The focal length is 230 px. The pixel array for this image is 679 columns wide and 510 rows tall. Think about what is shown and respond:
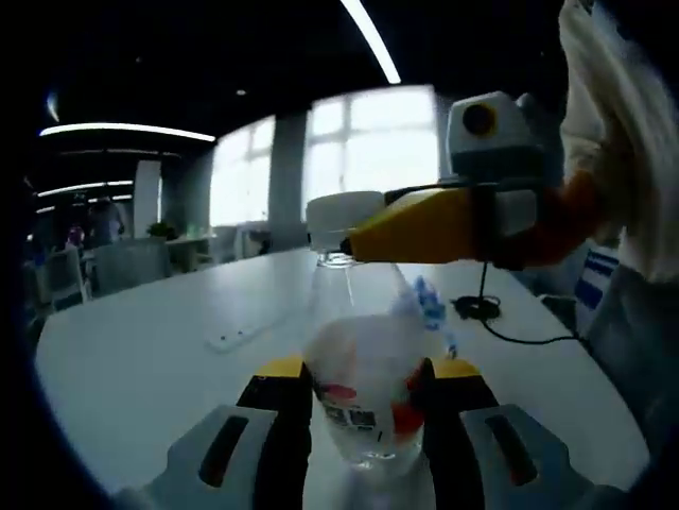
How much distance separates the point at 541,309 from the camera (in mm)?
417

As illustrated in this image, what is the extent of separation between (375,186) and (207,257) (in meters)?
2.19

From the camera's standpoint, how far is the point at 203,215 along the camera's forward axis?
3.65 metres

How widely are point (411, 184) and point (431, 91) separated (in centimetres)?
125.6

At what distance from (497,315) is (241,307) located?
55.7 centimetres

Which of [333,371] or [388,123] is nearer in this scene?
[333,371]

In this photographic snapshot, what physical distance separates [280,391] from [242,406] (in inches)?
0.69

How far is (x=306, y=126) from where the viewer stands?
105.85 inches

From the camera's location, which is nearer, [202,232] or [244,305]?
[244,305]

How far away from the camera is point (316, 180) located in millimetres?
2789

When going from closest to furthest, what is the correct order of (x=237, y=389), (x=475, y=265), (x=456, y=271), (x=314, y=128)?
(x=237, y=389) < (x=456, y=271) < (x=475, y=265) < (x=314, y=128)

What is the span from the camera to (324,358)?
8.3 centimetres

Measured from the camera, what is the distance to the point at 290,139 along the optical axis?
2.81 m

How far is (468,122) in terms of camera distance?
12.5 cm

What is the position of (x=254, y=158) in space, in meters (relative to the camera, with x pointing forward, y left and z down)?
(3.096, 1.735, -1.678)

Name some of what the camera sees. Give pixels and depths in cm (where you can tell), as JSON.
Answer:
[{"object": "black cable", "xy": [488, 310]}, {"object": "white power strip", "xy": [242, 338], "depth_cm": 31.6}, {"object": "clear plastic bottle", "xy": [366, 383]}, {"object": "white table", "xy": [138, 361]}]

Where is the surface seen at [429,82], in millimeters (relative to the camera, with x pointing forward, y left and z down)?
(2010, -836, -2194)

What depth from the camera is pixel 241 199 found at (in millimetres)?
3302
